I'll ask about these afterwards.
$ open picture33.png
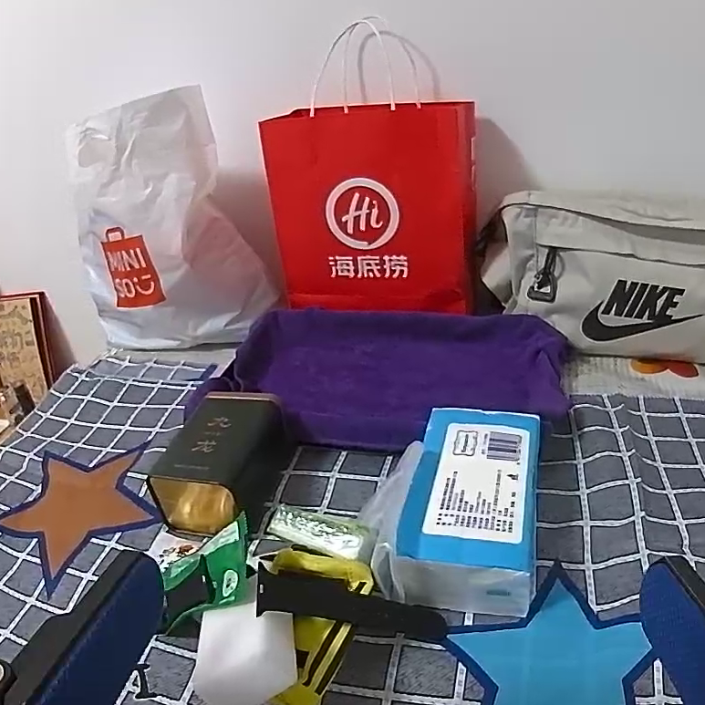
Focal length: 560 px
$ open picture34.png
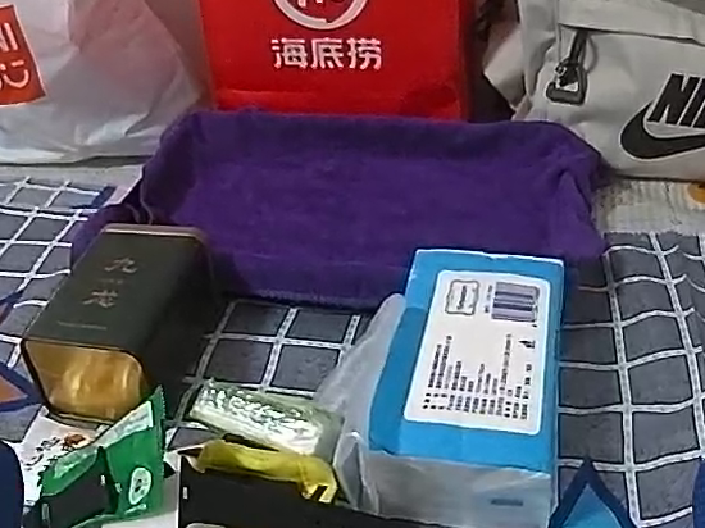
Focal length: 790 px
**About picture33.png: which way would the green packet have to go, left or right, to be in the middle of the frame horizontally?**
right

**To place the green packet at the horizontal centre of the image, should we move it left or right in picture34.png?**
right

